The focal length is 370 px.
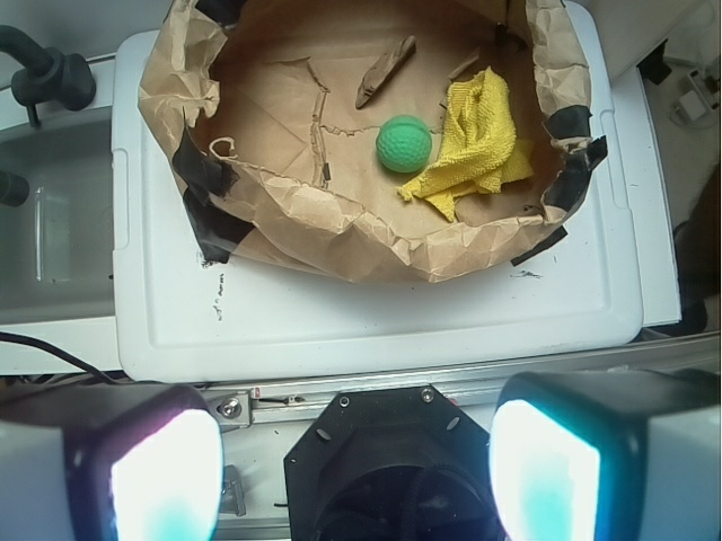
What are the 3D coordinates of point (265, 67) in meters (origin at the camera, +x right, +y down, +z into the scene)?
(-0.065, -0.176, 0.306)

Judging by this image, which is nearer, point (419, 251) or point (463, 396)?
point (419, 251)

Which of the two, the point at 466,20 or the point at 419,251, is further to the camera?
the point at 466,20

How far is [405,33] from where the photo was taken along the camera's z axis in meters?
0.308

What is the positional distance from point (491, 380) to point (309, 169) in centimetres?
23.1

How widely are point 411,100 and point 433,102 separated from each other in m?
0.019

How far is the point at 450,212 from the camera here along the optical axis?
0.295m

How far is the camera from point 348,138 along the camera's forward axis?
12.03 inches

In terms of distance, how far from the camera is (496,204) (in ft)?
0.972

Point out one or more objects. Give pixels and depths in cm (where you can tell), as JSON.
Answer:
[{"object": "yellow terry cloth", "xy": [480, 140]}, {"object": "slim brown paper twist", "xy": [385, 70], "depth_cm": 30.2}, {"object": "green ball", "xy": [402, 142]}, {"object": "crumpled brown paper basin", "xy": [339, 230]}, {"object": "white board", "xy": [371, 322]}]

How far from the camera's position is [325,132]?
30.6 cm

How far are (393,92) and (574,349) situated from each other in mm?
268

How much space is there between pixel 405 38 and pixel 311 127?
11.1 cm

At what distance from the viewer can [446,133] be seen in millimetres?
297

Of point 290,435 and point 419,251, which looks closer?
point 419,251

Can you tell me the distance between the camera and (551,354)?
311 millimetres

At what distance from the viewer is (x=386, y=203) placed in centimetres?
30.2

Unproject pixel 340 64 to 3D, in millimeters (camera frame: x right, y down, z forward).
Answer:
(-2, -180, 310)
